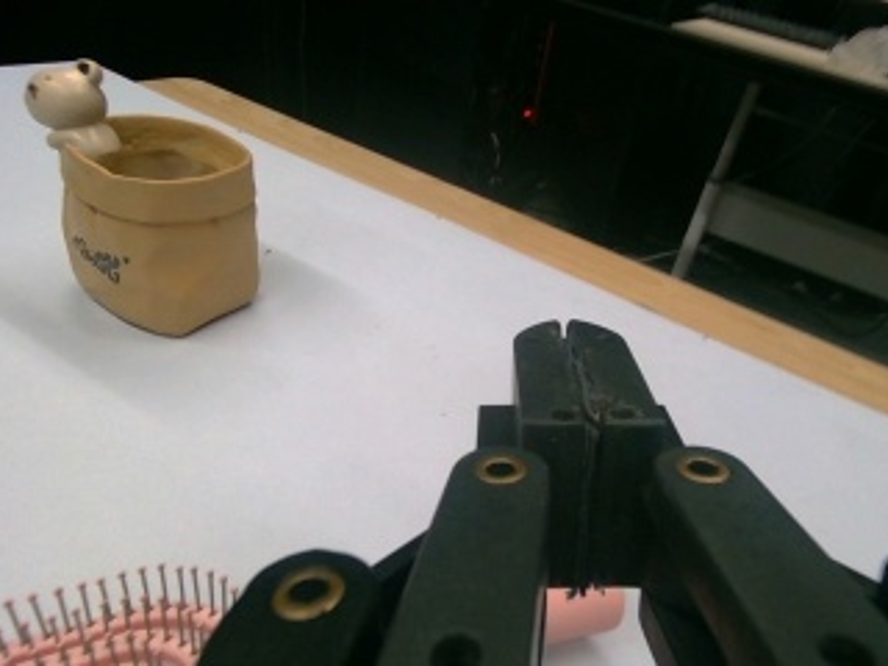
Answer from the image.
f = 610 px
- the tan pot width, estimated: 3.1 in
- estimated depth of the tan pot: 9.4 in
